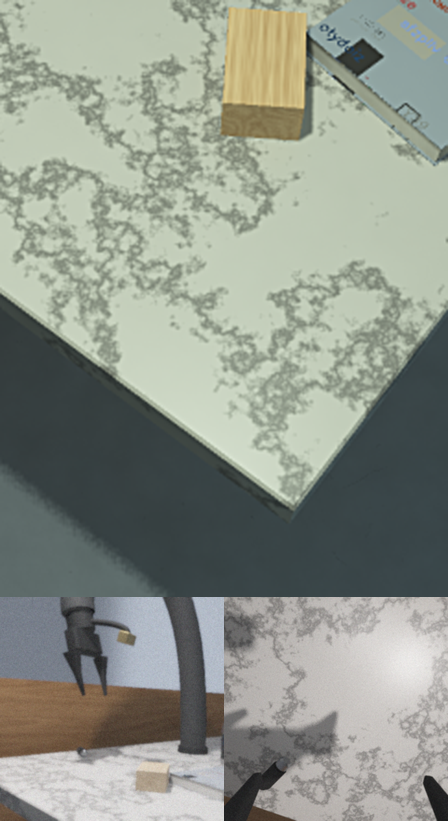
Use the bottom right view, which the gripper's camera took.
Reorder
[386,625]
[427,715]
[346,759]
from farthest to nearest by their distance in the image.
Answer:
[346,759] → [427,715] → [386,625]

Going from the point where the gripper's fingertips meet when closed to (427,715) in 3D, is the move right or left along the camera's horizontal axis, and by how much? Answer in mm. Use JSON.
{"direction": "right", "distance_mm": 113}

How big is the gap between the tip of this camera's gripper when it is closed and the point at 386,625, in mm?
194

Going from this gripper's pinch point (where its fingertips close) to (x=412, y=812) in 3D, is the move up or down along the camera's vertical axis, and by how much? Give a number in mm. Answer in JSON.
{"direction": "down", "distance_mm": 111}

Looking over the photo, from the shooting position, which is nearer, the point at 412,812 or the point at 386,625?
the point at 386,625

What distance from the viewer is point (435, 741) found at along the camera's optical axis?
0.922 feet

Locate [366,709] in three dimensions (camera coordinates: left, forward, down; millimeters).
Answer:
(-39, 276, 1)

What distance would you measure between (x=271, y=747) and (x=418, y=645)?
22.8cm

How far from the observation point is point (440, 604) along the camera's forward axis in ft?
0.789

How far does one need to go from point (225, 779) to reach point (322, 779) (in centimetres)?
13.8

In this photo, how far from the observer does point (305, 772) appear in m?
0.303

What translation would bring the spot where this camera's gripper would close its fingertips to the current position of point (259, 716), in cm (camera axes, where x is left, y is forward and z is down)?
(10.3, 16.3, -3.0)

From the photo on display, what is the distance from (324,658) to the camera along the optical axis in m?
0.263

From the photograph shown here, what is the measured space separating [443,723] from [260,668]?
241 millimetres

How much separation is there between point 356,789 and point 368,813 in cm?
4.4

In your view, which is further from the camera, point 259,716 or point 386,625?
point 259,716

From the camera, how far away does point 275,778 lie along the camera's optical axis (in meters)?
0.285

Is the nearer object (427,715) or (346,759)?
(427,715)

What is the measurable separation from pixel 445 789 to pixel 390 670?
18.5cm

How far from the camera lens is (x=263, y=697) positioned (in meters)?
0.279

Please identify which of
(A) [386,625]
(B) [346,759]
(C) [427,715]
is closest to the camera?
(A) [386,625]

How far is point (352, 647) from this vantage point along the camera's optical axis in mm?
258

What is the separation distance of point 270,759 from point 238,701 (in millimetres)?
89

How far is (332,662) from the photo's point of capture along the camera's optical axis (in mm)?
263

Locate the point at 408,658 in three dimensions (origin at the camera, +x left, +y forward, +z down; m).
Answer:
(-0.087, 0.257, -0.061)

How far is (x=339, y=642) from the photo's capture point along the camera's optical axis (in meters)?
0.257

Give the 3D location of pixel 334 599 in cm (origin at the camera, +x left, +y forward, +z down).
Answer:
(0.2, 24.6, -12.4)
